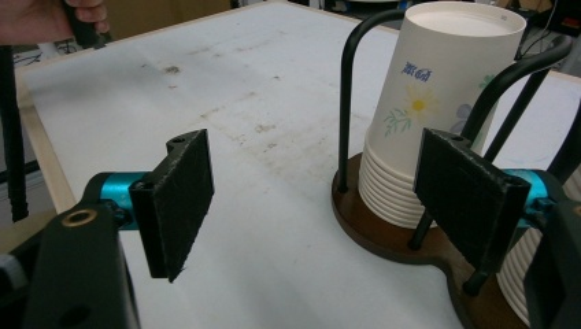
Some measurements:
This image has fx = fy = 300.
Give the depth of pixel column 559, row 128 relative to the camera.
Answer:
Approximately 0.293 meters.
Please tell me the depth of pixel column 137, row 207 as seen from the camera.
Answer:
I'd estimate 0.071 meters.
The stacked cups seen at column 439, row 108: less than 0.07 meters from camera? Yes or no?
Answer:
no
